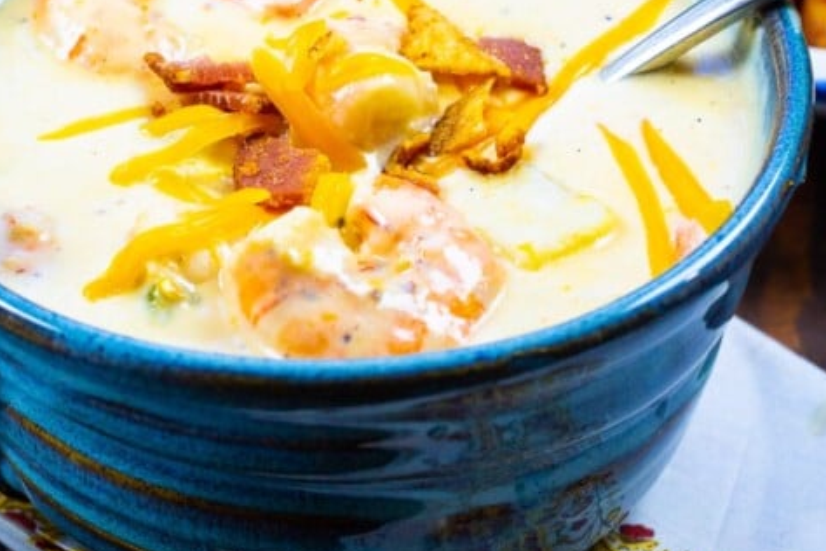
**Question:** Of the bacon bit at column 213, row 84 and the bowl rim at column 391, row 367, which lies nearer to the camera? Format: JSON
**Answer:** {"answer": "bowl rim"}

**Question:** camera to pixel column 257, row 28 distance pls
[inches] Format: JSON
**Answer:** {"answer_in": 14.9}

**Question:** Tell me the distance from the camera to the crumbled bacon piece at column 446, row 47. [inches] Format: JSON
**Answer:** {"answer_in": 14.2}

**Question:** how far apart pixel column 685, row 30 and the bowl rim at column 391, row 367
[inches] Format: JSON
**Answer:** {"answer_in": 3.6}

**Question:** distance camera the shredded cheddar cheese at column 180, row 239
[inches] Format: JSON
**Answer:** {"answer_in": 12.9}

**Question:** How far is the shrimp at column 365, row 276 from me, looking through this camera? [inches] Format: JSON
**Answer:** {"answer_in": 12.6}

**Question:** What depth would a depth sensor at the camera report for pixel column 555, row 220? [inches] Format: JSON
**Answer:** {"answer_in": 13.2}

**Question:** Estimate, in the real 3D scene, the distance from the shrimp at column 365, row 276 to pixel column 257, row 28. [inches] Format: JSON
**Answer:** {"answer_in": 2.7}

